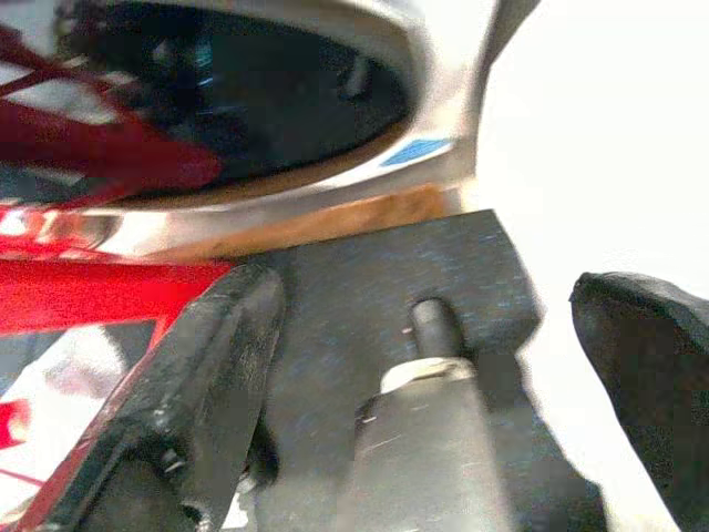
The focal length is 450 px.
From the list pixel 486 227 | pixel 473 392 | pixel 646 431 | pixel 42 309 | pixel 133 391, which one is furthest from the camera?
pixel 486 227

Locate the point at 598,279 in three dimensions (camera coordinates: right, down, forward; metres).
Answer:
(0.050, 0.004, 0.092)

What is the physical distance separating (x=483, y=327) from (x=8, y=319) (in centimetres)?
52.2

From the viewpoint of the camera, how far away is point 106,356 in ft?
2.372

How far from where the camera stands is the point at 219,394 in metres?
0.064

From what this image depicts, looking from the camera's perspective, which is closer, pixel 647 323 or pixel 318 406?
pixel 647 323

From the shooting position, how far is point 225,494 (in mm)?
70

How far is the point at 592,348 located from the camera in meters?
0.096

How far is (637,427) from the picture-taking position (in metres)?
0.082

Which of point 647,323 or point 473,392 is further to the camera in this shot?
point 473,392

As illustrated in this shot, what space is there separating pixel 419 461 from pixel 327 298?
495 mm

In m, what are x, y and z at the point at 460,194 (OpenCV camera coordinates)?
(0.143, -0.095, 0.623)

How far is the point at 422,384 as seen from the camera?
26.8cm

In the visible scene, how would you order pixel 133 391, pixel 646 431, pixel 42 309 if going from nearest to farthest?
pixel 133 391 < pixel 646 431 < pixel 42 309

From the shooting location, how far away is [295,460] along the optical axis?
2.178 ft

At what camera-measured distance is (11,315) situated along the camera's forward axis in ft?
1.232

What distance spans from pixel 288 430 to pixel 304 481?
0.076 metres

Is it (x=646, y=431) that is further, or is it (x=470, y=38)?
(x=470, y=38)

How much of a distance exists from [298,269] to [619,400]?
61.5cm

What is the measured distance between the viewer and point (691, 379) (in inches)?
2.68

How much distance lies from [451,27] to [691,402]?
259 mm

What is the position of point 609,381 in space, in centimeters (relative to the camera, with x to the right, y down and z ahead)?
(5.1, 2.4, 9.0)

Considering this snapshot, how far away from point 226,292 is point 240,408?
0.019m
